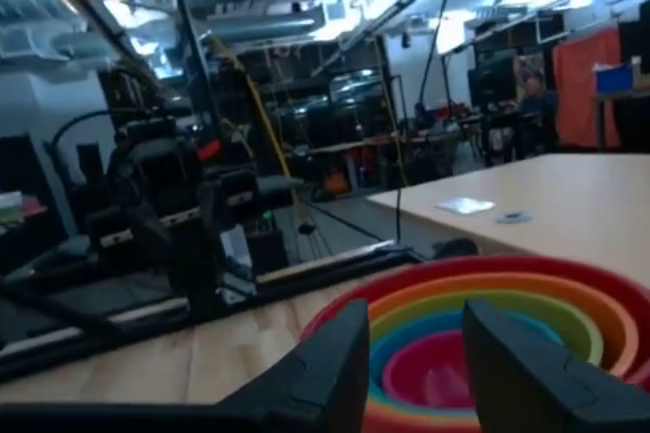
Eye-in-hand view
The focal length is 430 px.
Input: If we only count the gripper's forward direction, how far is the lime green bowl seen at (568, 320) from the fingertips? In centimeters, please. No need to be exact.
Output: 20 centimeters
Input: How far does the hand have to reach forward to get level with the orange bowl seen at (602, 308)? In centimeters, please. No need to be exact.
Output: 19 centimeters
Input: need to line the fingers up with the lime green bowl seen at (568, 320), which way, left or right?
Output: right
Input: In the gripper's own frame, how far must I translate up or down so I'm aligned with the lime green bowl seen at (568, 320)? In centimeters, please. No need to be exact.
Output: 12 centimeters down
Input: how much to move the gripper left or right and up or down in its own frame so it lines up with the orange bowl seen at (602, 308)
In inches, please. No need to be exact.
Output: 6 inches to the right, 4 inches down
